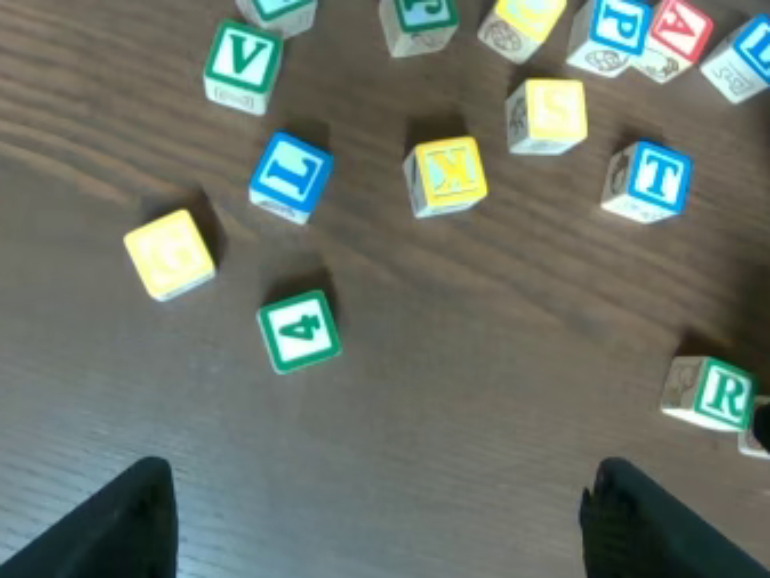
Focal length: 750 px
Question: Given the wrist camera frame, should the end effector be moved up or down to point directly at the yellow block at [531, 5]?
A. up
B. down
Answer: A

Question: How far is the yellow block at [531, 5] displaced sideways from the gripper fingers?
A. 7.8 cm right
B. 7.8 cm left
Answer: A

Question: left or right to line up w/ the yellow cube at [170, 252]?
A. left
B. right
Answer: A

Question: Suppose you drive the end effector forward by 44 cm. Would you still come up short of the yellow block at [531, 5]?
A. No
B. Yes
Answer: A

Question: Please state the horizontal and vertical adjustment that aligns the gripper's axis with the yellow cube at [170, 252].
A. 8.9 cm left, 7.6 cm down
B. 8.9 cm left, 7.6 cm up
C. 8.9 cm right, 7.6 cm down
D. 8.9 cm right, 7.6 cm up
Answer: A

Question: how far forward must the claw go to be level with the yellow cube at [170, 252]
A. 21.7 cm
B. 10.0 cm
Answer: A

